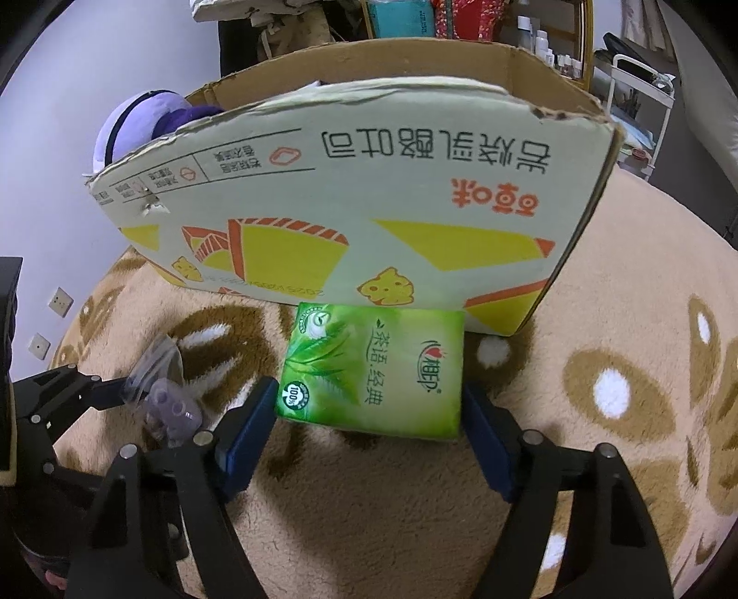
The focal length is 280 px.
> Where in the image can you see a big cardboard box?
column 370, row 184
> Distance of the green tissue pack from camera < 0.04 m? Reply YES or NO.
NO
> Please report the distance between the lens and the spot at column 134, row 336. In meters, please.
0.175
